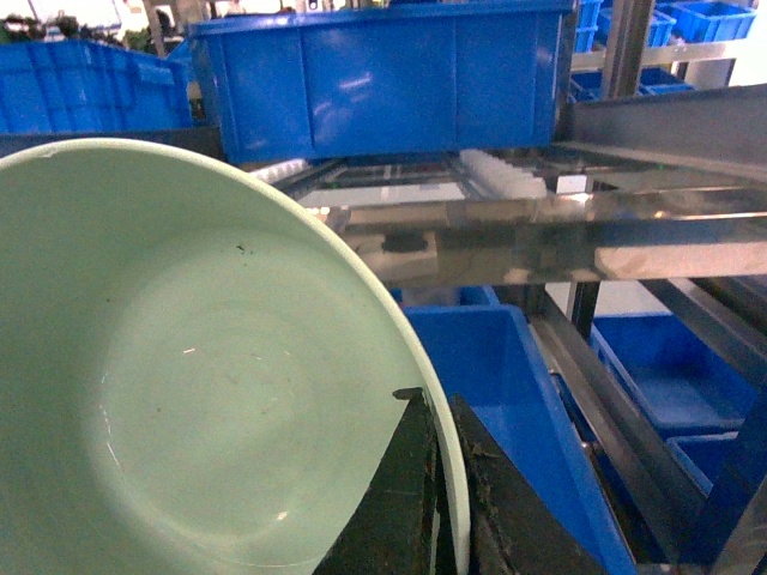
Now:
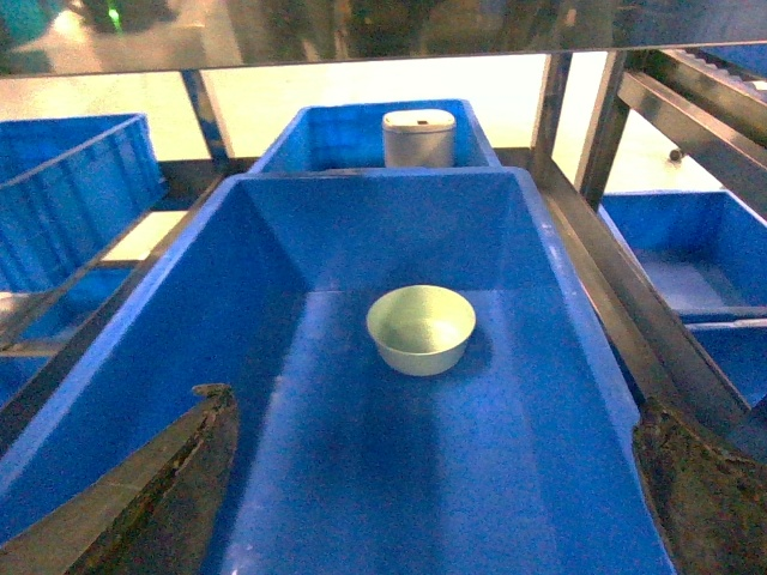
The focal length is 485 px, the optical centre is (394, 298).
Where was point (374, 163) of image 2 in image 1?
hidden
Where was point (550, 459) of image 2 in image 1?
hidden
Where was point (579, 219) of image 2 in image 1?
[572, 344]
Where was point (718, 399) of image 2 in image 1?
[693, 502]
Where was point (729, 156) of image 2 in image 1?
[682, 297]
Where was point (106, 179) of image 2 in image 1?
hidden
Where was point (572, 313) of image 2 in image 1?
[558, 428]
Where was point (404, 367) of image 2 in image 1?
hidden
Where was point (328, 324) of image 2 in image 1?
hidden
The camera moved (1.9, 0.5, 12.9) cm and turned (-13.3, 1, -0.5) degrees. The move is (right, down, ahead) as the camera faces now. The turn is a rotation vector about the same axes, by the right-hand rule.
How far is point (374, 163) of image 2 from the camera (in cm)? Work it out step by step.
Match in image 1: hidden, so can't triangulate
Depth by eye ~ 99.2 cm
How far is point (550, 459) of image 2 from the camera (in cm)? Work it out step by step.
Match in image 1: hidden, so can't triangulate
Depth by eye ~ 39.7 cm
